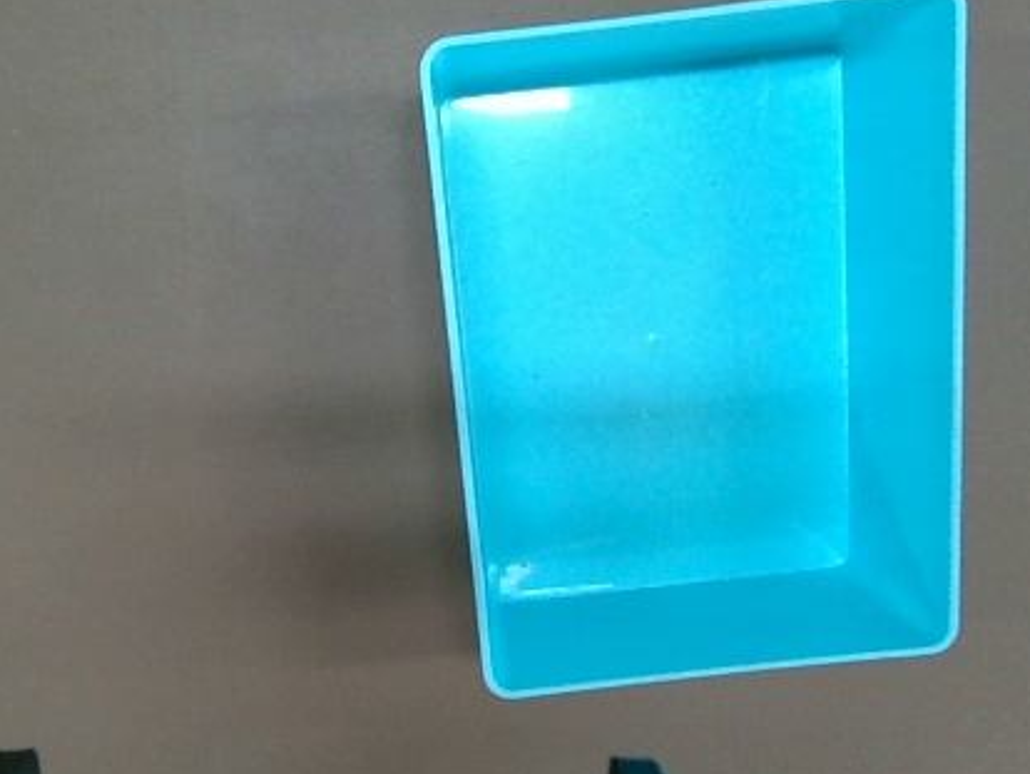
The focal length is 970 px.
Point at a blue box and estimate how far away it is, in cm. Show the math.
Pixel: (702, 205)
Opposite edges: (454, 366), (961, 313)
Size in the image = sqrt((961 - 454)^2 + (366 - 313)^2) = 510 px
True size ≈ 25.5 cm
Depth = focal length * true size / size in the image = 970 * 25.5 / 510 = 48.5 cm
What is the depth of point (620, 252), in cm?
53.9
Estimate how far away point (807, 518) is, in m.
0.57
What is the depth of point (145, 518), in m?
0.57
